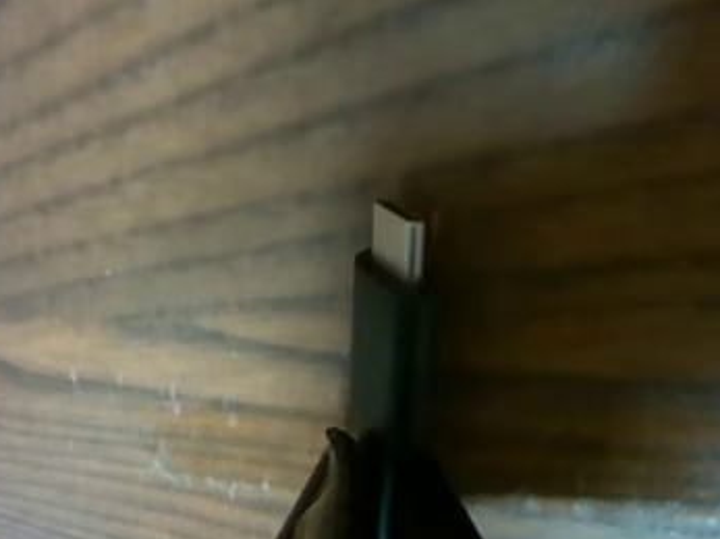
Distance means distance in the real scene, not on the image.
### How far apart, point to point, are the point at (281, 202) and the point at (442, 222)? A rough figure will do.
~0.02 m

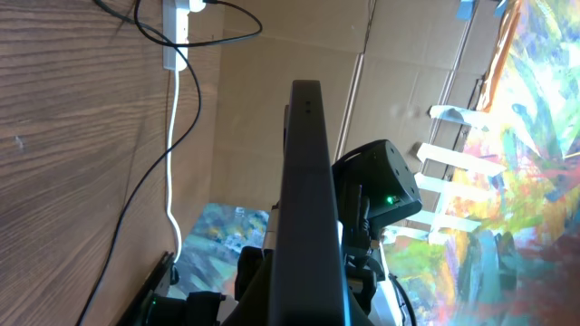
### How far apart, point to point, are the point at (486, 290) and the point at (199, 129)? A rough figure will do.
~1.33 m

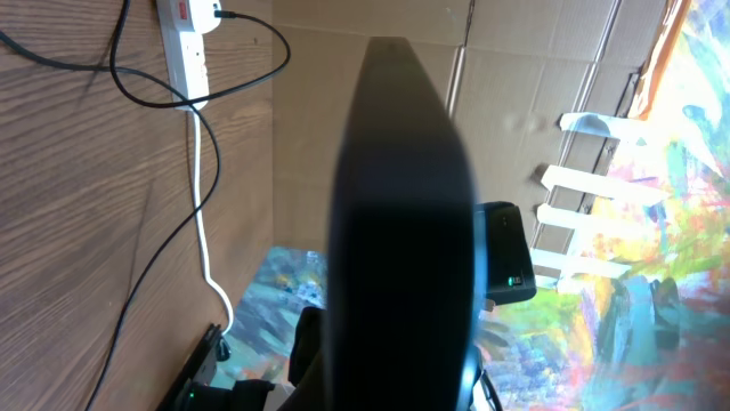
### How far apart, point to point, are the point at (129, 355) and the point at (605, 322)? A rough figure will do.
~1.26 m

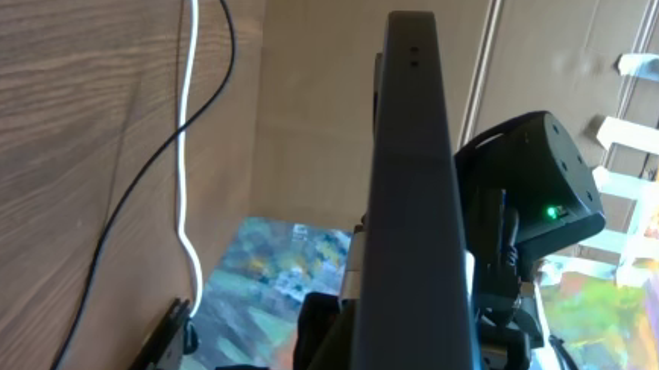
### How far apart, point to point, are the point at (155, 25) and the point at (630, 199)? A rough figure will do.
~1.01 m

